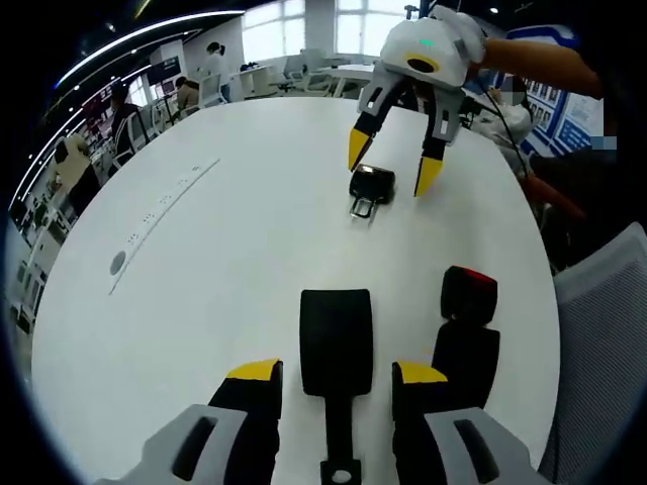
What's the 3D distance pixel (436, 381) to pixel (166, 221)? 347 mm
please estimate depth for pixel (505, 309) 170 mm
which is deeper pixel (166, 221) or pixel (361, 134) Pixel (166, 221)
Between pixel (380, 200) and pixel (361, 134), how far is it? 83 mm
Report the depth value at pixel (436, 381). 76 mm
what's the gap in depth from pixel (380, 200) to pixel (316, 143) 85 mm
